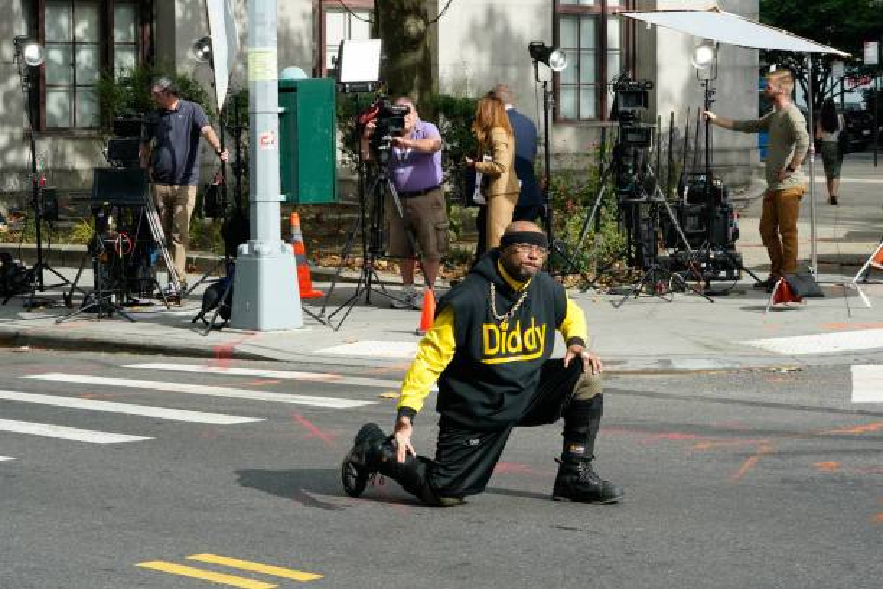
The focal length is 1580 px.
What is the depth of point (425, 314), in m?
13.102
